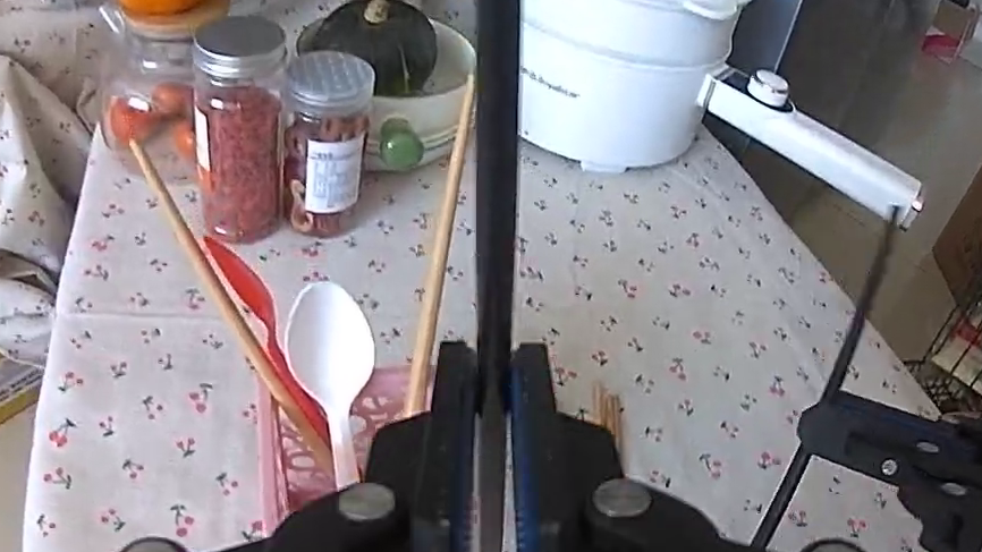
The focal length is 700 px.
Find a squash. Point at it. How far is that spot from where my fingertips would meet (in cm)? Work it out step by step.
Where the fingertips would meet: at (489, 371), depth: about 13.1 cm
Squash: at (384, 31), depth: about 52.8 cm
Forward = object depth - fingertip depth = 52.8 - 13.1 = 39.7 cm
Right of the fingertips: about -8.1 cm
Down from the fingertips: about -15.7 cm
Straight-line distance = sqrt(forward^2 + right^2 + down^2) = sqrt(39.7^2 + (-8.1)^2 + (-15.7)^2) = 43.5 cm
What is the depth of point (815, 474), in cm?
38.3
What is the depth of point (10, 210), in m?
0.52
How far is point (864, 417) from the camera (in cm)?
19.5
